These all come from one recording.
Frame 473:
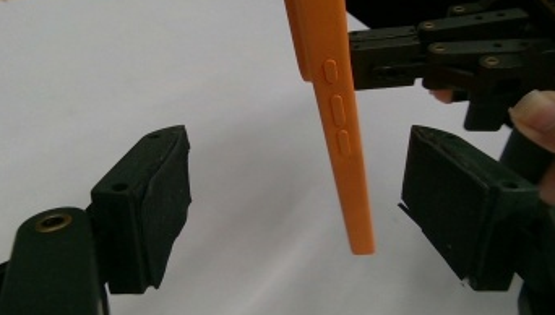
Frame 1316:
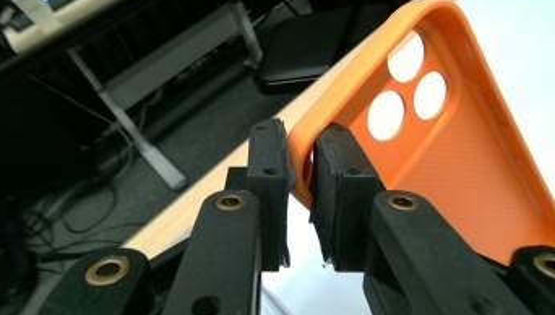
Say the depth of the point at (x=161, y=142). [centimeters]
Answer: Approx. 171.2 cm.
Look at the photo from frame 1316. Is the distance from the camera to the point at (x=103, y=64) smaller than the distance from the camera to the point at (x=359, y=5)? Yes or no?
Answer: No.
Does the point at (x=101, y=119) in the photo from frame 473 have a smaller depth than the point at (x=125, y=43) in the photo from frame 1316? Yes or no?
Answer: Yes.
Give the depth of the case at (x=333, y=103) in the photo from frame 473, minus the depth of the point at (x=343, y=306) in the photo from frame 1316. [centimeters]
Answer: -16.9 cm.
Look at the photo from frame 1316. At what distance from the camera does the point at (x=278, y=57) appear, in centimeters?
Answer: Approx. 102.3 cm.
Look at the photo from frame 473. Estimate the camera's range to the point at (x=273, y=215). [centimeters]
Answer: Approx. 26.6 cm.
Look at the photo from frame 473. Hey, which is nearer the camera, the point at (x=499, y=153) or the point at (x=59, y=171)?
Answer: The point at (x=59, y=171).
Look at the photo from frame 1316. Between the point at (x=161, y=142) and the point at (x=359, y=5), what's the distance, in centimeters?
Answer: Approx. 124.2 cm.
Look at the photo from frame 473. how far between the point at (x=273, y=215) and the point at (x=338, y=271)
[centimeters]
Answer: Approx. 6.2 cm.
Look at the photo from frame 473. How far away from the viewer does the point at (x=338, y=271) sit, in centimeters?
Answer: Approx. 25.5 cm.
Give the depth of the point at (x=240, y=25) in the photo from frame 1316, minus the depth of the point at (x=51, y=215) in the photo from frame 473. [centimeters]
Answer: 161.9 cm.
